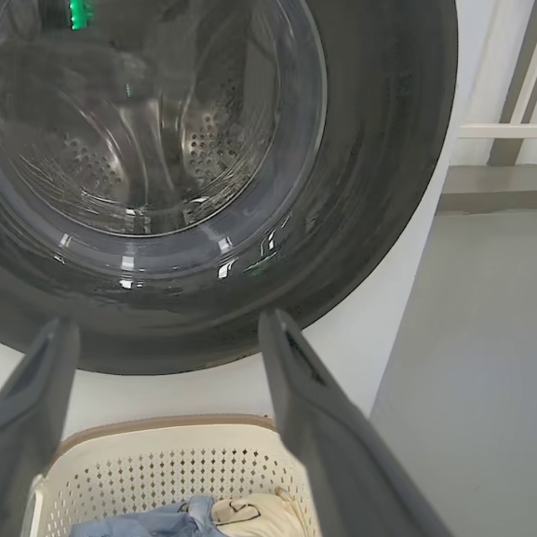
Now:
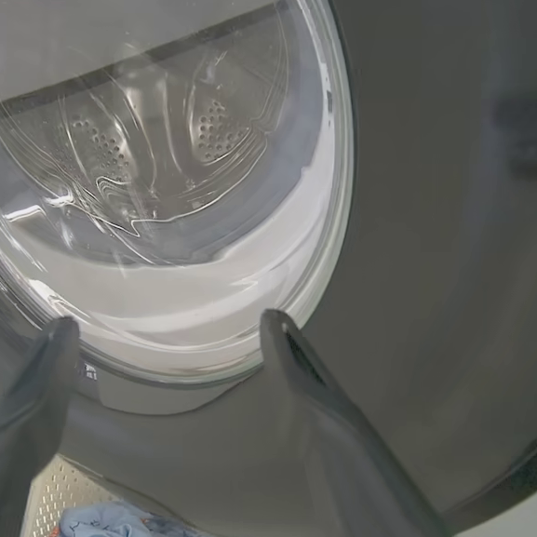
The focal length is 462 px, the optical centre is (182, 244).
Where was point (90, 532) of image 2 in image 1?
out of view
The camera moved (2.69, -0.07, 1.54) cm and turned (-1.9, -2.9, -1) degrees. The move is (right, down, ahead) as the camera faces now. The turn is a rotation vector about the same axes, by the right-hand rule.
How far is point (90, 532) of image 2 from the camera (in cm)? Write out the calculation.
Match in image 1: out of view, so can't triangulate
Estimated depth: about 41.8 cm
